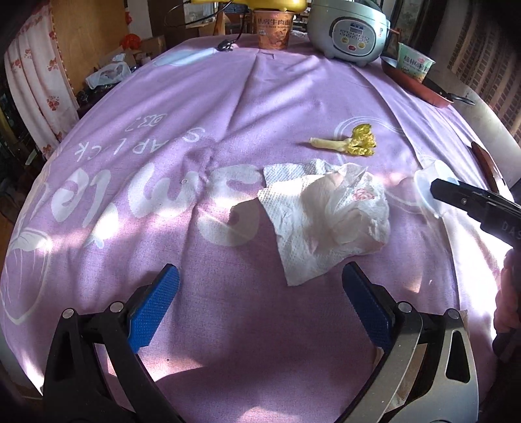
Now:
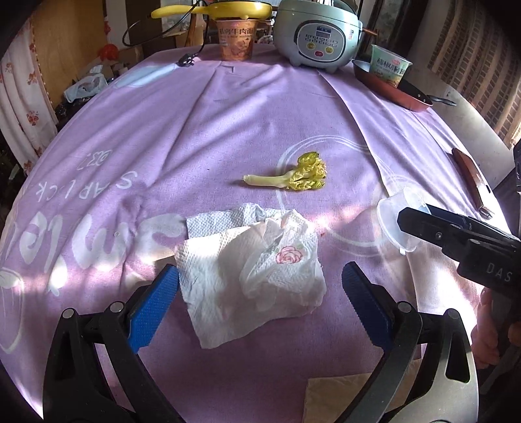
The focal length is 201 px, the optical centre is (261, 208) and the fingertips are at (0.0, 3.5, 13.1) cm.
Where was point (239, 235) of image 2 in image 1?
[317, 180]
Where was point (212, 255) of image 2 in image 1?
[296, 194]
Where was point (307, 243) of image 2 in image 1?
[376, 188]
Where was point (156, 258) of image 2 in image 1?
[233, 203]
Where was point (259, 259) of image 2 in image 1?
[345, 194]
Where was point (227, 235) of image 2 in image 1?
[307, 179]
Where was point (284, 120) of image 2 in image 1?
[331, 101]
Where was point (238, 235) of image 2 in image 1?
[317, 180]
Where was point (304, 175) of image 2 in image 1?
[359, 143]
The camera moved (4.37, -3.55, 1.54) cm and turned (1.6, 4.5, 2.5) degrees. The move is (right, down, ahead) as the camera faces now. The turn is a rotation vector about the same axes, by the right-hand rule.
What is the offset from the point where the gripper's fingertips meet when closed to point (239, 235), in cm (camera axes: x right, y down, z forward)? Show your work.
Match in image 1: (317, 180)
Lens distortion: small
Corrected for the turn = (317, 180) rotated by (-1.6, -4.5, -2.5) degrees = (299, 184)
Disparity in x = 299 - 239 = 60 px
Pixels from centre = 299 - 261 = 38 px
Depth = (focal length · move right - pixels from centre · move ahead) / disparity = (201 · 4.37 - 38 · 1.54) / 60 = (878.37 - 58.52) / 60 = 819.85 / 60 = 13.7 cm
Right of the camera = (x - centre x) · depth / focal length = (239 - 261) · 13.7 / 201 = -1.5 cm
Down from the camera = (y - centre y) · depth / focal length = (235 - 208) · 13.7 / 201 = 1.8 cm
From the fingertips = (right, down, depth) - fingertips = (-1.5, 1.8, 13.7) - (0.0, 3.5, 13.1) = (-1.5, -1.7, 0.6) cm
Between the fingers? maybe
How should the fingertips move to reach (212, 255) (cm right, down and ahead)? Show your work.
Match in image 1: (296, 194)
Lens distortion: small
Corrected for the turn = (296, 194) rotated by (-1.6, -4.5, -2.5) degrees = (279, 199)
Disparity in x = 279 - 212 = 67 px
Pixels from centre = 279 - 261 = 18 px
Depth = (focal length · move right - pixels from centre · move ahead) / disparity = (201 · 4.37 - 18 · 1.54) / 67 = (878.37 - 27.72) / 67 = 850.65 / 67 = 12.7 cm
Right of the camera ≈ -3.2 cm
Down from the camera ≈ 3.1 cm
From the fingertips = (right, down, depth) - fingertips = (-3.2, 3.1, 12.7) - (0.0, 3.5, 13.1) = (-3.2, -0.4, -0.4) cm
Between the fingers? maybe
